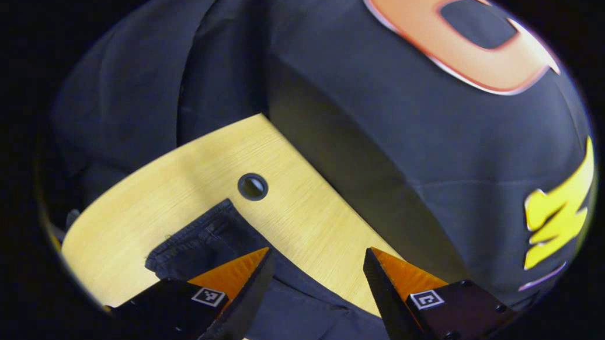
Input: From where the camera sits, does the point at (291, 73) lie nearer than the point at (285, 203)? Format: JSON
Output: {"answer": true}
Input: Please tell me the depth of the point at (379, 112) as seen from the camera. [mm] Roughly is fine. Format: JSON
Output: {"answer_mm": 231}
Input: Please report the distance between the lens and the point at (223, 105). [mm] Roughly is fine. Format: JSON
Output: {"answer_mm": 442}
Input: Am I right that the point at (332, 51) is closer to the camera than the point at (330, 91), or not? Format: JSON
Output: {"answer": true}
Input: How far away from the viewer does the point at (362, 90) sit (mm)? Roughly is fine. Format: JSON
Output: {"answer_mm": 227}
